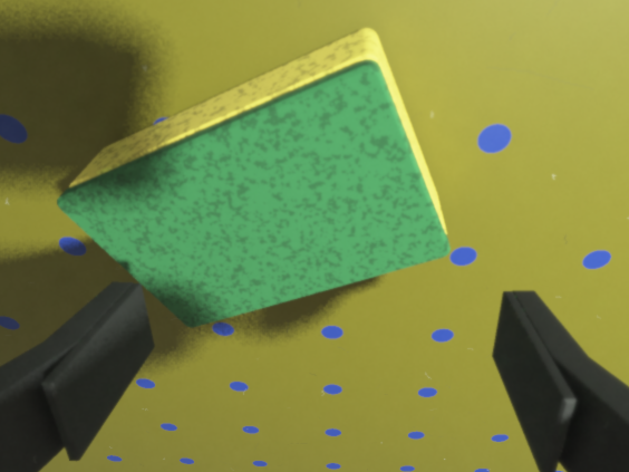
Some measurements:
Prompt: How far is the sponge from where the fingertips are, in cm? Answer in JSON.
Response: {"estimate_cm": 3.8}

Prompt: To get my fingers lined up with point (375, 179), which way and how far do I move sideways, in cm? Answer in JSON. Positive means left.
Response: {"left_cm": -1.4}

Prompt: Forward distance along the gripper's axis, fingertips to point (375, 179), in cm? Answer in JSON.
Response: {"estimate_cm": 1.3}

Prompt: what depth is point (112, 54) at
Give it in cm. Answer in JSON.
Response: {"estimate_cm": 12.5}

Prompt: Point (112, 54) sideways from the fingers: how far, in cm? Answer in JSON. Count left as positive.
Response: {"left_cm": 6.3}

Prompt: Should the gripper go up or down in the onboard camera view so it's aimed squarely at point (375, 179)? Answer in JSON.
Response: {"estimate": "up"}

